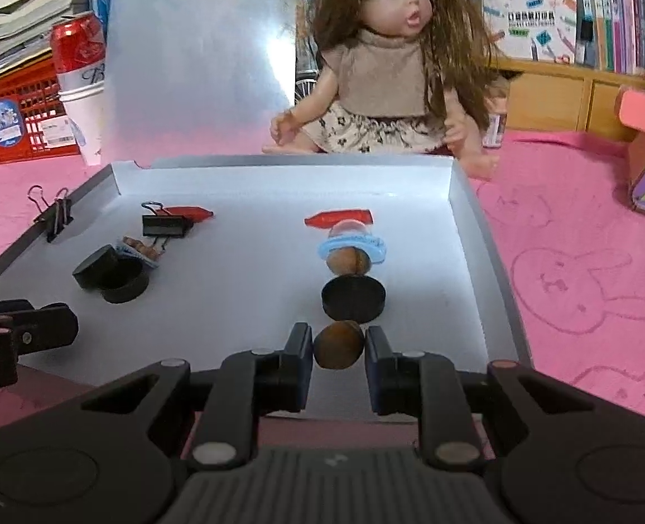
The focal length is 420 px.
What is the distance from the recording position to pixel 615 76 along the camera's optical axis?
0.365 metres

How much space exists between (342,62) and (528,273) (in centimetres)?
26.2

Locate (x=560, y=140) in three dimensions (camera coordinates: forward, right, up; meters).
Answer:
(0.405, 0.272, 0.135)

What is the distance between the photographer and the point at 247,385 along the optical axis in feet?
0.264

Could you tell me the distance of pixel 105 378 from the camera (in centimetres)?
18.3

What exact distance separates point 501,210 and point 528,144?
16.8cm

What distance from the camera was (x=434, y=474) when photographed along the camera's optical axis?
0.173 ft

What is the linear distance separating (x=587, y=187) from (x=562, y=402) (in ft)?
1.095

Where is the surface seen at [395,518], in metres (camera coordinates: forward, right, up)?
(0.045, 0.009, -0.033)

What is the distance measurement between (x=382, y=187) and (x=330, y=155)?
47mm

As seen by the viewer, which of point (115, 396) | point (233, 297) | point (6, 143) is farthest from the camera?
point (6, 143)

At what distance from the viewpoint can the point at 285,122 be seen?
381 mm

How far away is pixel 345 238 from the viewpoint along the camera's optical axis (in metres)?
0.245

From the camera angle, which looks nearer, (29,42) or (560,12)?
(560,12)

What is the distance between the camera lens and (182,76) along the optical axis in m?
0.398

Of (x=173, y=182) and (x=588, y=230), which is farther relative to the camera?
(x=173, y=182)

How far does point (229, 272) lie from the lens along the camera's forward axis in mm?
249

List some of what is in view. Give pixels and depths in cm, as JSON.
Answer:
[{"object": "brown walnut", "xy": [340, 346], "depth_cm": 14.7}, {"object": "single black lid", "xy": [355, 300], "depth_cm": 21.6}, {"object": "doll", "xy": [393, 63], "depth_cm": 34.6}, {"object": "red cap", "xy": [340, 219], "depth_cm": 27.9}]
